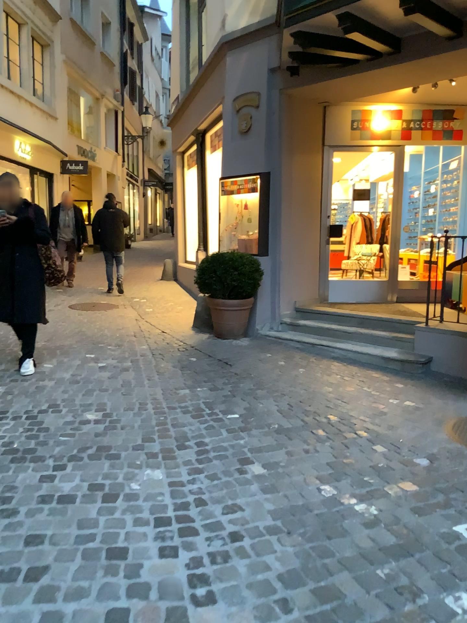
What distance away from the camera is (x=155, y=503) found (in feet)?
7.88

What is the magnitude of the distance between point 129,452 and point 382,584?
5.06 ft

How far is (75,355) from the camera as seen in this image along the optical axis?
16.2ft

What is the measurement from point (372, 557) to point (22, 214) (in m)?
3.82

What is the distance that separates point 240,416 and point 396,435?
3.39 ft

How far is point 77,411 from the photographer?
3.54 m

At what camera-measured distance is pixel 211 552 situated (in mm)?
2055

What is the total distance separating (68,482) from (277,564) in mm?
1162

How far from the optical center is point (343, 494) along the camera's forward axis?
8.40 ft

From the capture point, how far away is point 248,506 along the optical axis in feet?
7.90

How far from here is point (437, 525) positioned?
7.59 ft

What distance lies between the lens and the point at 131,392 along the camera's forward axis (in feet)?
13.1

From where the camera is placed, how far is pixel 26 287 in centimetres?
446

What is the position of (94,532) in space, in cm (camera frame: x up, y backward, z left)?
(-95, -215, 58)

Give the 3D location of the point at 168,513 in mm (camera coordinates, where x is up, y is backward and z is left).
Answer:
(-941, -2324, 292)

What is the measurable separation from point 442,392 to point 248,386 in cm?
163

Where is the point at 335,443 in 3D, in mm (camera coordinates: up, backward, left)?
(-851, -3172, -635)

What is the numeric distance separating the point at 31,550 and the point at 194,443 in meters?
1.22
